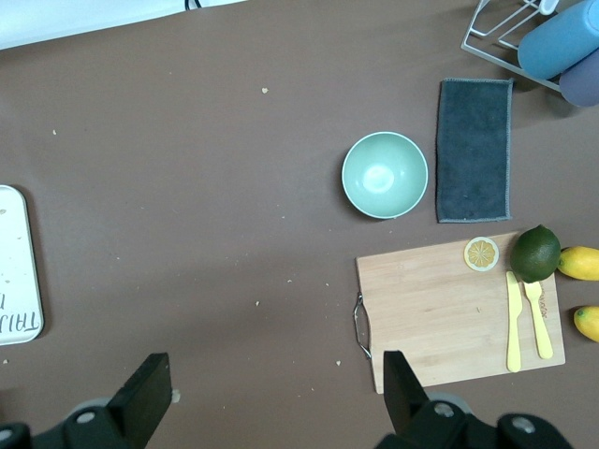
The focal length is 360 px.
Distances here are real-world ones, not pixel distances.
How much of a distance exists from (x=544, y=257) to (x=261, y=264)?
1.442 feet

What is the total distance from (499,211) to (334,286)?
0.305 meters

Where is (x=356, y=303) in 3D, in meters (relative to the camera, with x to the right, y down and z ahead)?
(0.092, 0.132, 0.613)

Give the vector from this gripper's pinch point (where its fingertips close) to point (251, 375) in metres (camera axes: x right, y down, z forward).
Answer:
(-0.075, 0.197, 0.455)

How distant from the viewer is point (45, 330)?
612 mm

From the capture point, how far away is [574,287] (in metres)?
0.617

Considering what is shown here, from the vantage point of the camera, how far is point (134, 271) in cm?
60.9

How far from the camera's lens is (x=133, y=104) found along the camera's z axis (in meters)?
0.597

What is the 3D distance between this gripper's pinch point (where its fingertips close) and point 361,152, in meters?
0.464

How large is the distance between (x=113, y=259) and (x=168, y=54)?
0.354m

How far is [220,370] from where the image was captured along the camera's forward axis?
0.618m

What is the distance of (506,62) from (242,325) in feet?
2.057

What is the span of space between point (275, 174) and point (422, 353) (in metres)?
0.388

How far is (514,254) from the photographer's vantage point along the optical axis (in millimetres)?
574

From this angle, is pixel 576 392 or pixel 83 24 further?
pixel 576 392

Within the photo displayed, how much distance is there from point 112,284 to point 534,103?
0.775 meters

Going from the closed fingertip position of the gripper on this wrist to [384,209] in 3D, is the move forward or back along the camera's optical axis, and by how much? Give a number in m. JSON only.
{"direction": "forward", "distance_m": 0.418}

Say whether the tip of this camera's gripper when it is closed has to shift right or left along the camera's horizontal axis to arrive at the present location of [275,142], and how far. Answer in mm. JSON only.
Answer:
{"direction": "left", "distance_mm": 32}

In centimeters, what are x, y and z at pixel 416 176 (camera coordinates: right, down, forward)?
(18.3, -7.8, 57.3)

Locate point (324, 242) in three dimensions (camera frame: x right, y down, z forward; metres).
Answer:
(0.038, 0.028, 0.609)

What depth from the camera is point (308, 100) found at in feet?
1.964

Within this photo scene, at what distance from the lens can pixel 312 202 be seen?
1.989 feet

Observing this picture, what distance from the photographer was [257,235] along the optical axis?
608mm
